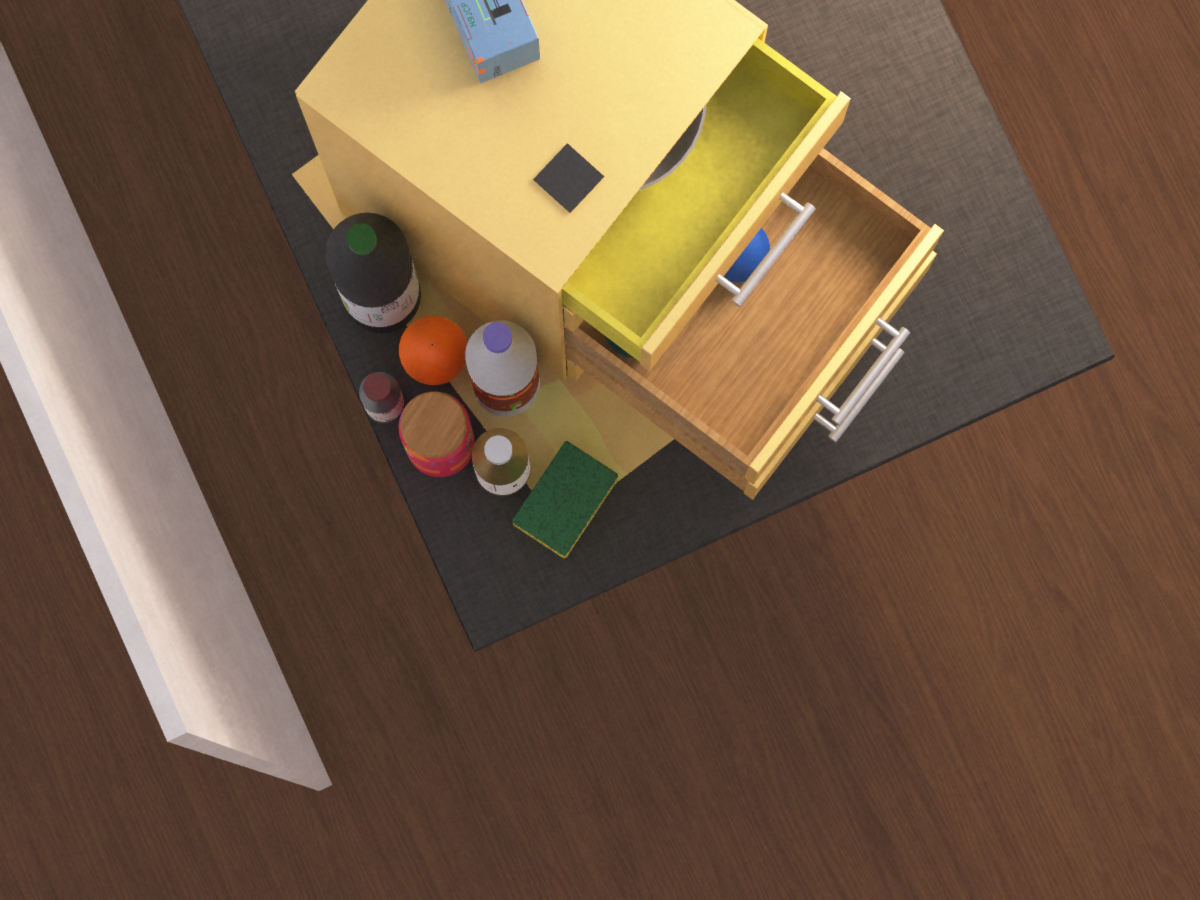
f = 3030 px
distance from camera to the tile at (568, 178)?
Answer: around 2.93m
From this vantage point, how far off is the jar at (436, 434)?
Answer: around 3.27m
I need to know: is pixel (367, 433) over 7m from the camera? Reply YES or NO.
Answer: NO
Let me know the depth of the bottle at (503, 368).
Answer: around 3.20m
i need the depth for pixel (1159, 235)
Answer: around 4.40m
Between pixel (555, 351) and pixel (23, 820), which is nearer the lens?
Answer: pixel (555, 351)
Which is farther away in this picture, pixel (423, 442) or pixel (971, 800)?
Answer: pixel (971, 800)
